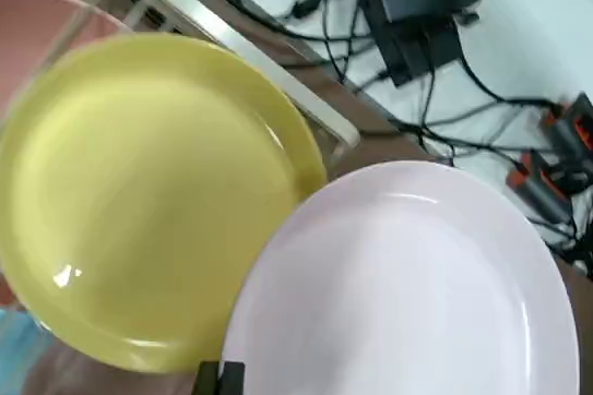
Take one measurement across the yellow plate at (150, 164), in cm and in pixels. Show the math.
Physical size ≈ 17.6 cm
Opposite edges: (55, 333), (226, 52)
Size in the image = sqrt((226 - 55)^2 + (333 - 52)^2) = 329 px
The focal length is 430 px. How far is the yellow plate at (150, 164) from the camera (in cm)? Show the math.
Distance = focal length * physical size / size in the image = 430 * 17.6 / 329 = 23.0 cm
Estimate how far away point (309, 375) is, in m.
0.189
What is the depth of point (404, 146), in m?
0.506
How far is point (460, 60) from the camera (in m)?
0.538
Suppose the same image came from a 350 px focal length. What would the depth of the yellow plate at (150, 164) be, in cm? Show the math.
Distance = focal length * physical size / size in the image = 350 * 17.6 / 329 = 18.7 cm
